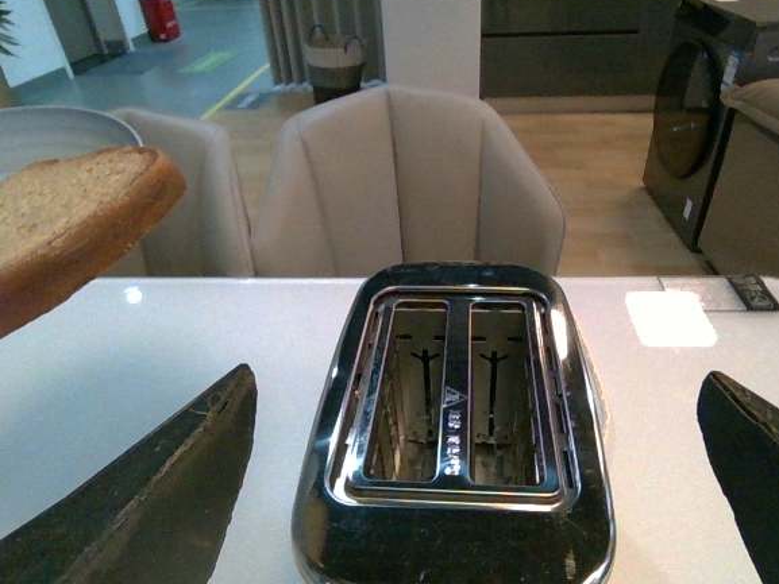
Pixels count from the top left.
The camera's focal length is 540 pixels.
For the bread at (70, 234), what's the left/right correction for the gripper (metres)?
0.142 m left, approximately.
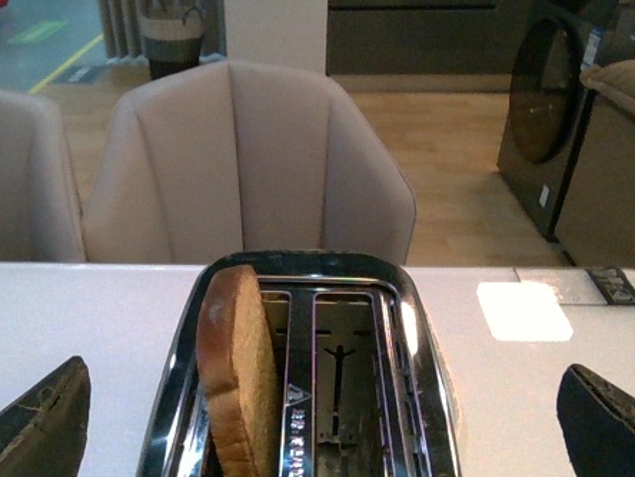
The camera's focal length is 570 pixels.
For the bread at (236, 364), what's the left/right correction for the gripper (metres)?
0.028 m left, approximately.
